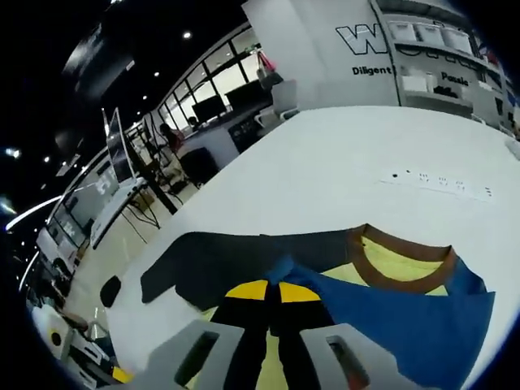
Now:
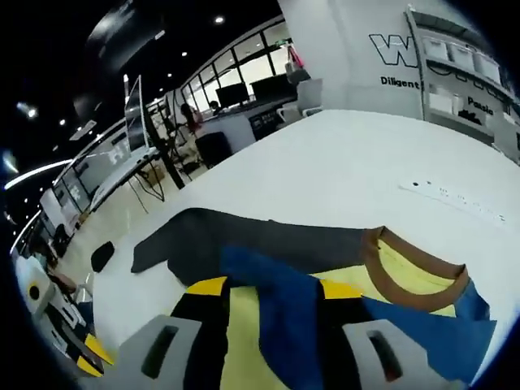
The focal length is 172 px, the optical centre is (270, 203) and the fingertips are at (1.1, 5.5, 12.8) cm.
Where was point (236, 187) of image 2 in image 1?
[226, 206]
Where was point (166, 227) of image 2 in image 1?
[167, 254]
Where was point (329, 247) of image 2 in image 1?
[318, 251]
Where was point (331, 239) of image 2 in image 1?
[319, 243]
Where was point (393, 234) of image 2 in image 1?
[375, 229]
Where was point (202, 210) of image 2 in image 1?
[198, 233]
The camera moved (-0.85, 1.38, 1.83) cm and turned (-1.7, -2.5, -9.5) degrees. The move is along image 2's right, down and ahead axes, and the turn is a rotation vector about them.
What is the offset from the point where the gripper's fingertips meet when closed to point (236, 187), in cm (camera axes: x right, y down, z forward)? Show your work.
Same point in image 1: (226, 206)
Lens distortion: small
Corrected for the turn = (226, 206) rotated by (1.7, 2.5, 9.5) degrees = (234, 194)
Shift in y = 194 - 187 = 7 px, too small to triangulate
Depth ≈ 34.4 cm
Right of the camera = (x - centre x) * depth / focal length = (236 - 270) * 34.4 / 172 = -6.8 cm
Down from the camera = (y - centre y) * depth / focal length = (187 - 203) * 34.4 / 172 = -3.2 cm
Offset = (right, down, depth) - fingertips = (-6.8, -3.2, 34.4) - (1.1, 5.5, 12.8) = (-7.9, -8.7, 21.6) cm
Between the fingers? no
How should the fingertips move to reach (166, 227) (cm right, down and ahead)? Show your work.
Same point in image 1: (167, 254)
Lens distortion: too large to triangulate
Depth ≈ 29.1 cm
Right of the camera ≈ -20.2 cm
Down from the camera ≈ 4.7 cm
Offset = (right, down, depth) - fingertips = (-20.2, 4.7, 29.1) - (1.1, 5.5, 12.8) = (-21.3, -0.8, 16.3) cm
Between the fingers? no
